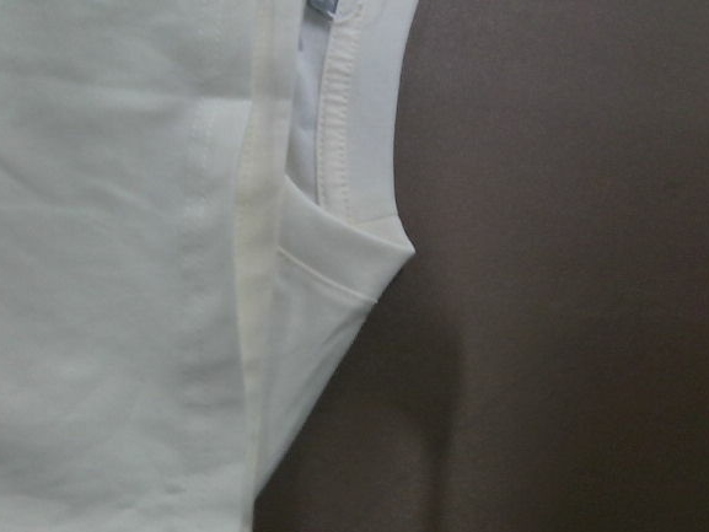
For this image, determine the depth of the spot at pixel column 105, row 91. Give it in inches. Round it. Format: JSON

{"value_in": 8}

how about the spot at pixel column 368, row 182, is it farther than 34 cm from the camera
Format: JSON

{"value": false}

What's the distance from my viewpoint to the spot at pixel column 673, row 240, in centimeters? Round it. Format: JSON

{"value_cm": 22}

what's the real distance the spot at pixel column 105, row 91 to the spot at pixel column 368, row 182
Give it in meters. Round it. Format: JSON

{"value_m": 0.09}

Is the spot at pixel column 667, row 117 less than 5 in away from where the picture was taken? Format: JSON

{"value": false}

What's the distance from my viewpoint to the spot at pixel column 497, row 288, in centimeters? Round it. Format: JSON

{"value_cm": 21}

